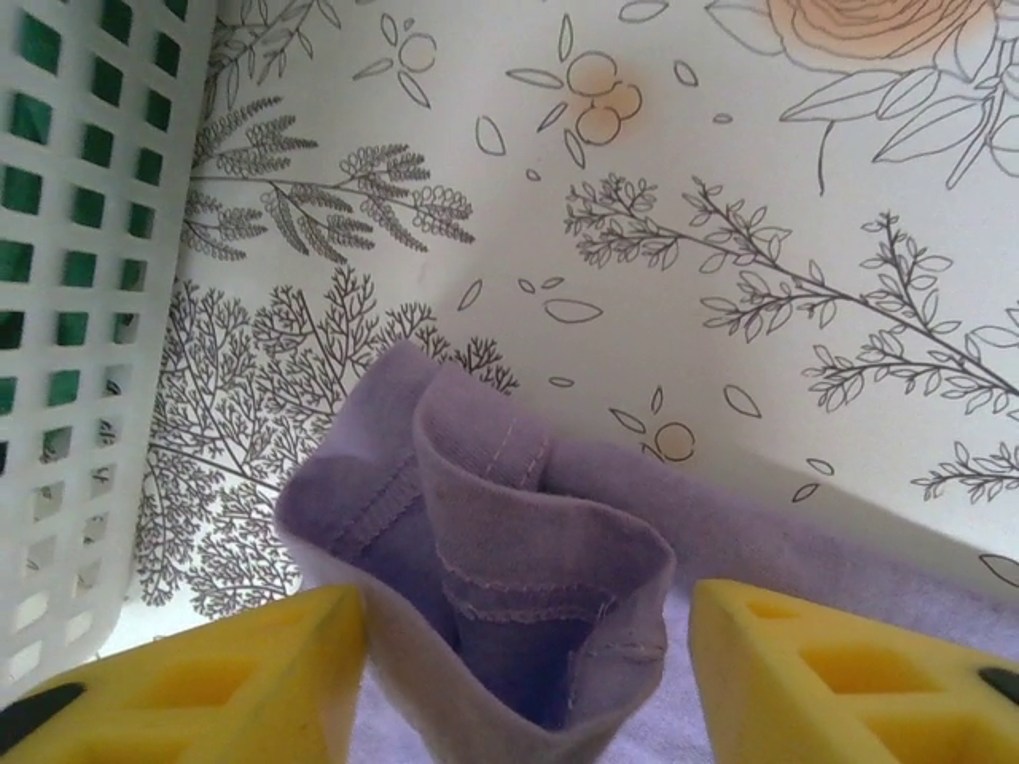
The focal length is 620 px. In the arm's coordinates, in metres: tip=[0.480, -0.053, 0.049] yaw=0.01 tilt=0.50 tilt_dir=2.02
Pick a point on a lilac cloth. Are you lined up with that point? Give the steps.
Lilac cloth: at (518, 556)
Going straight down, the gripper lands at: (537, 592)
Gap right in the picture ≈ -0.003 m
Gap up in the picture ≈ 0.006 m
Picture right, in the arm's axes = (cos(yaw), sin(yaw)) = (cos(0.01), sin(0.01)) = (1.000, 0.010)
Picture up, in the arm's axes = (-sin(yaw), cos(yaw)) = (-0.010, 1.000)
Move = gap right × picture right + gap up × picture up = -0.003 × (1.000, 0.010) + 0.006 × (-0.010, 1.000) = (-0.003, 0.006) m
New position = tip + move = (0.480, -0.053) + (-0.003, 0.006) = (0.477, -0.047) m
Distance to move = √((-0.003)² + 0.006²) = 0.007 m
Lined up (within 0.02 m)? 0.007 < 0.02, so yes
